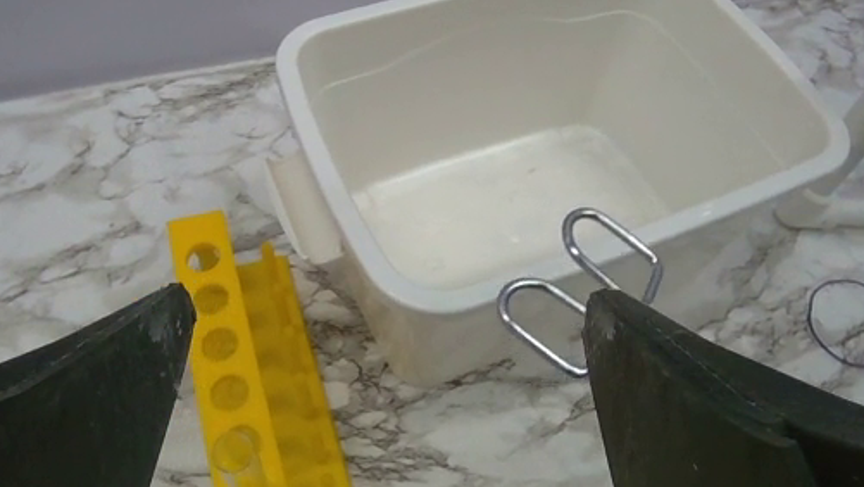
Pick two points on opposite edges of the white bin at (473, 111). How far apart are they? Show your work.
True span: about 35.5 cm
Opposite edges: (283, 219), (820, 102)
Apparent span = sqrt((820 - 283)^2 + (219 - 102)^2) = 550 px
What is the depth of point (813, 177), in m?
0.403
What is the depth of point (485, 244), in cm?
56.7
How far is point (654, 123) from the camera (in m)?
0.590
